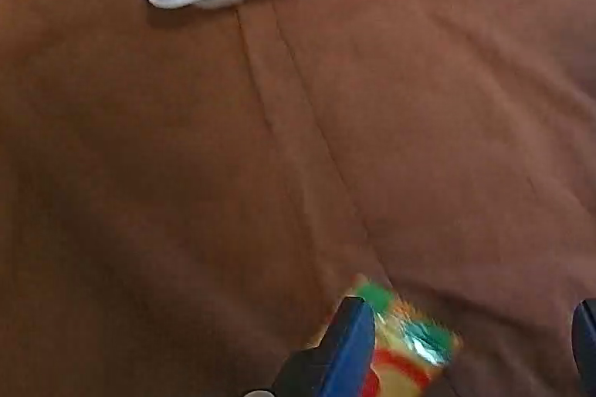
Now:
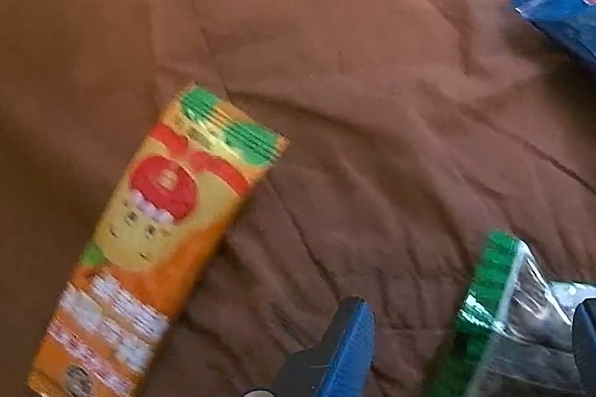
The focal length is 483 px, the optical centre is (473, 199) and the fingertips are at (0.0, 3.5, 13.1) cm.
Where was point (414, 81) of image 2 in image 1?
[561, 273]
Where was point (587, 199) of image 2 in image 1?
out of view
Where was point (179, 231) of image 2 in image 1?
out of view
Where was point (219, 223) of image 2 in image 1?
out of view
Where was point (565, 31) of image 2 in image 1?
out of view
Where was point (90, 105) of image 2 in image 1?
[245, 276]
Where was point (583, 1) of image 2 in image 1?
out of view
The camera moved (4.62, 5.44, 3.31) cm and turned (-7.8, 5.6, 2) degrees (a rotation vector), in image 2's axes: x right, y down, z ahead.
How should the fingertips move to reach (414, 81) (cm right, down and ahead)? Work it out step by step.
In image 1: (561, 273)
Lens distortion: small
Without the rotation = (561, 273) rotated by (7.8, -5.6, -2) degrees = (514, 204)
Parallax in y = 204 − 81 = 123 px
Pixels from centre = 204 − 199 = 5 px
Depth = (focal length × move down − pixels from centre × move ahead) / parallax = (483 × 5.44 − 5 × 3.31) / 123 = (2627.52 − 16.55) / 123 = 2610.97 / 123 = 21.2 cm
Right of the camera ≈ -2.7 cm
Down from the camera ≈ -5.3 cm
From the fingertips = (right, down, depth) − fingertips = (-2.7, -5.3, 21.2) − (0.0, 3.5, 13.1) = (-2.7, -8.8, 8.1) cm
Would closing now pinch that exact spot? no
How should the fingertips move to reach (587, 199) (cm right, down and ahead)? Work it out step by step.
In image 1: out of view, so can't triangulate
Estimated depth ≈ 20.9 cm
Right of the camera = (x − centre x) × depth / focal length = (587 − 473) × 20.9 / 483 = 4.9 cm
Down from the camera = (y − centre y) × depth / focal length = (199 − 199) × 20.9 / 483 = 0.0 cm
From the fingertips = (right, down, depth) − fingertips = (4.9, 0.0, 20.9) − (0.0, 3.5, 13.1) = (4.9, -3.5, 7.8) cm
Would closing now pinch that exact spot? no
